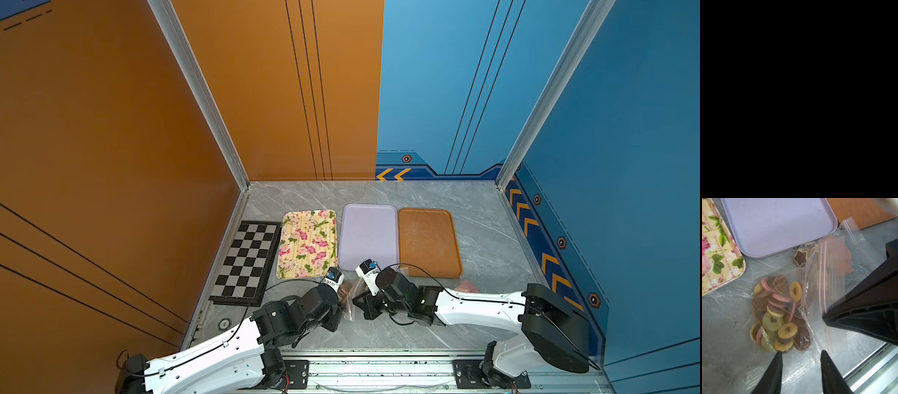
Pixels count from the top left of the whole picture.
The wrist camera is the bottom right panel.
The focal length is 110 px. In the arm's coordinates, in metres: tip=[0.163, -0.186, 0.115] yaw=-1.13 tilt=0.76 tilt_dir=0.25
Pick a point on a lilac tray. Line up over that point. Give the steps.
Lilac tray: at (778, 223)
Where the gripper would land: (794, 344)
Offset right in the picture ~ -0.036 m
Offset up in the picture ~ 0.225 m
Picture right, in the arm's axes = (cos(yaw), sin(yaw)) = (cos(-1.13), sin(-1.13)) = (0.427, -0.904)
Picture up, in the arm's axes = (-sin(yaw), cos(yaw)) = (0.904, 0.427)
Move = offset right * picture right + offset up * picture up = -0.036 * (0.427, -0.904) + 0.225 * (0.904, 0.427) = (0.188, 0.129) m
New position = tip + move = (0.163, -0.186) + (0.188, 0.129) = (0.351, -0.057) m
Distance to move = sqrt(0.188**2 + 0.129**2) = 0.228 m
Lined up to begin with (within 0.02 m)? 0.228 >= 0.02, so no
